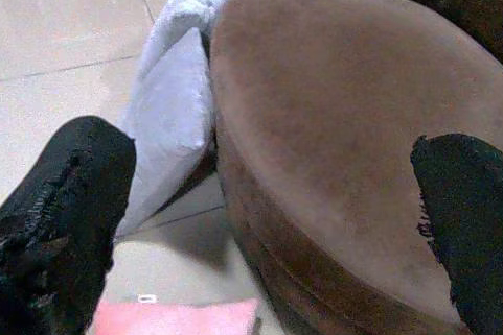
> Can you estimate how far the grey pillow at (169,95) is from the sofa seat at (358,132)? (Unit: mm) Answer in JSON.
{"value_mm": 310}
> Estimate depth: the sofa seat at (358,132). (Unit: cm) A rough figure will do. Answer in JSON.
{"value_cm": 58}
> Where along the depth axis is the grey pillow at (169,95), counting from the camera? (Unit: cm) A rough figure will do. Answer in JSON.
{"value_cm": 71}
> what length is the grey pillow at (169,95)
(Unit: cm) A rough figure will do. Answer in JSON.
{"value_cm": 32}
